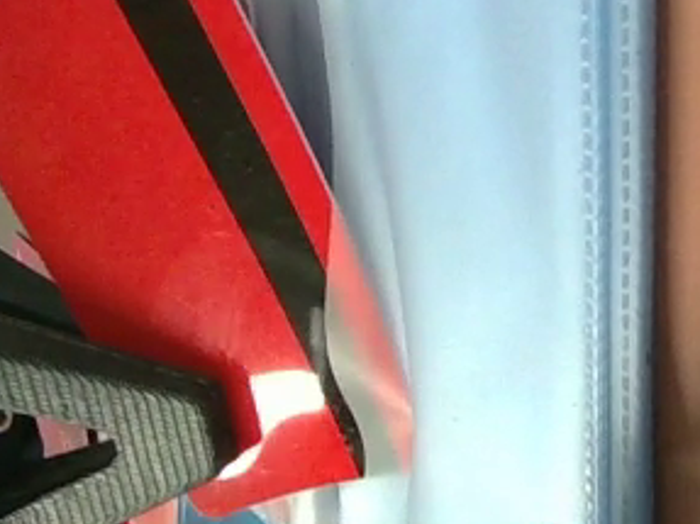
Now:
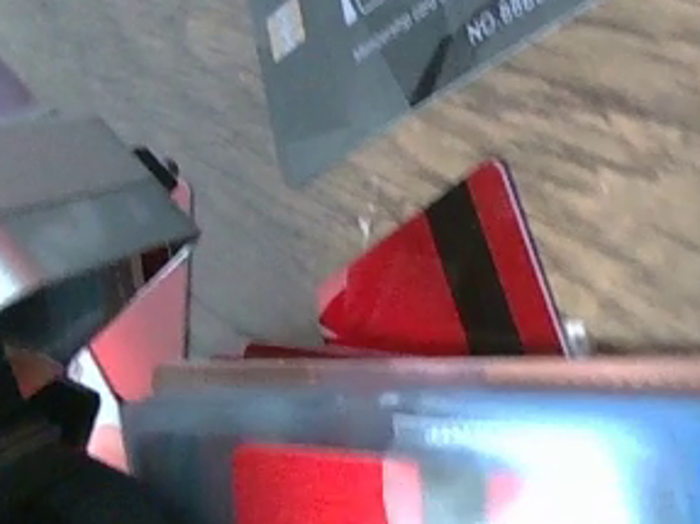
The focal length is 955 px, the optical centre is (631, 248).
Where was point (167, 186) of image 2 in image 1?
moved
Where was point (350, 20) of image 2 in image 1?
out of view
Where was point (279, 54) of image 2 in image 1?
out of view
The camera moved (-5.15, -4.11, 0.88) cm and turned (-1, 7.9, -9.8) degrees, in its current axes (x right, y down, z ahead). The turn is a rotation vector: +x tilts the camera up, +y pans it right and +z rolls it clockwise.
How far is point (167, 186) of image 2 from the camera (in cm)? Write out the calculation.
In image 1: it moved, so can't triangulate
Depth ≈ 13.6 cm
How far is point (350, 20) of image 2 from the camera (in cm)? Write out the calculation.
In image 1: out of view, so can't triangulate
Depth ≈ 15.9 cm
